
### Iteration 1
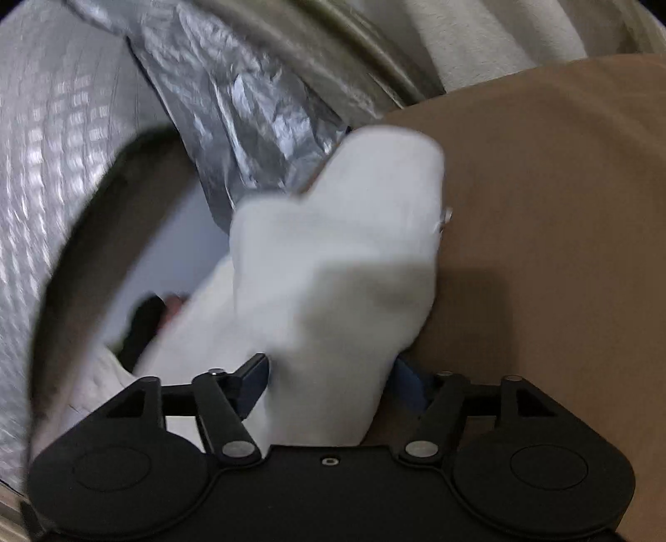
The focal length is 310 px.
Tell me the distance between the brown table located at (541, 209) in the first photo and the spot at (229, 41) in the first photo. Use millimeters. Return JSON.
{"result_mm": 766}

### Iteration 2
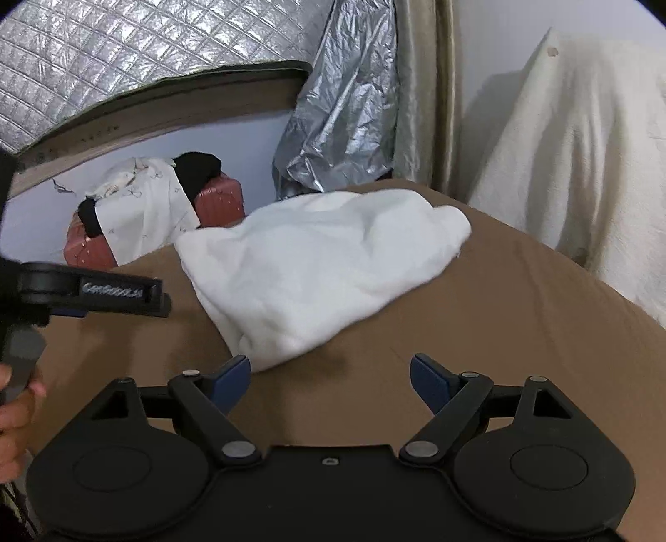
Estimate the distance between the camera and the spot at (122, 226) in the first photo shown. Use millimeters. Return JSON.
{"result_mm": 657}
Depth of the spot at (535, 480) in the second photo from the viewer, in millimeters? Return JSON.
{"result_mm": 42}
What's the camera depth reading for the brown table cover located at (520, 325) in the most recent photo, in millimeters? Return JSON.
{"result_mm": 343}
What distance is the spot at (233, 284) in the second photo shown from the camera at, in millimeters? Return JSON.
{"result_mm": 358}
